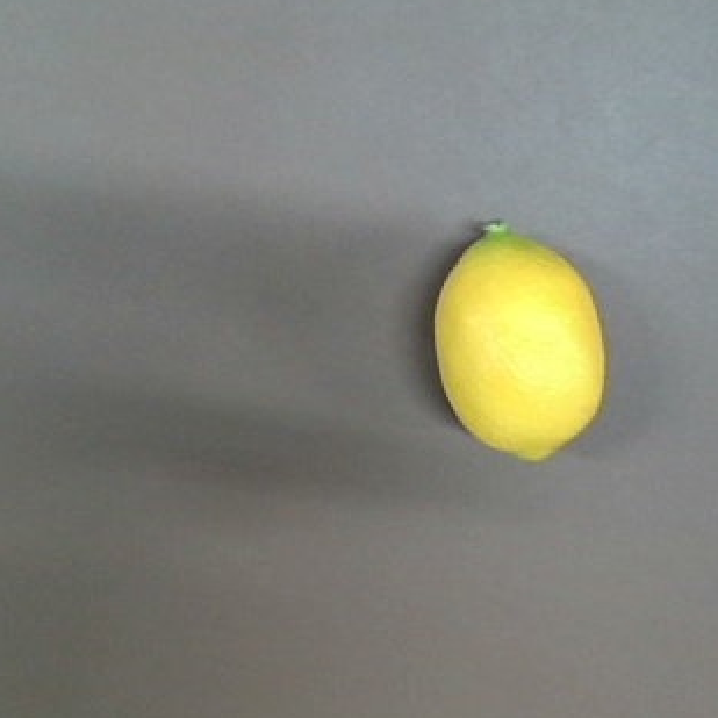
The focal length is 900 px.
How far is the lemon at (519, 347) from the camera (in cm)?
34.6
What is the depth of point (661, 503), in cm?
40.9
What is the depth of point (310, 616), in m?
0.435
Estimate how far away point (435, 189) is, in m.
0.379
